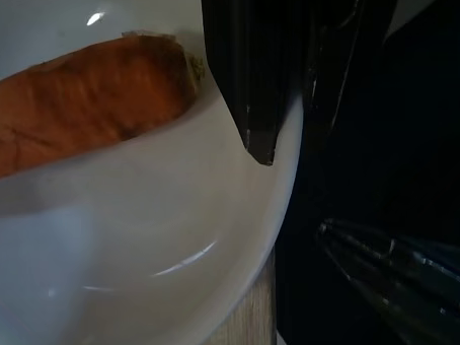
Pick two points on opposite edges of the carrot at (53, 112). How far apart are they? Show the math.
Physical size ≈ 2.9 cm
Edge pixels: (38, 65), (68, 156)
Apparent size = sqrt((68 - 38)^2 + (156 - 65)^2) = 96 px
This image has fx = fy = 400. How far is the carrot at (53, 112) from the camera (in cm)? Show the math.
Distance from the camera = focal length * physical size / apparent size = 400 * 2.9 / 96 = 12.1 cm
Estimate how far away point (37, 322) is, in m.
0.136
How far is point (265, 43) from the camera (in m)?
0.066
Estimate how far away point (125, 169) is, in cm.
14.7
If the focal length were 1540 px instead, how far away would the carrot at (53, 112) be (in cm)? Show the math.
Distance from the camera = focal length * physical size / apparent size = 1540 * 2.9 / 96 = 46.5 cm
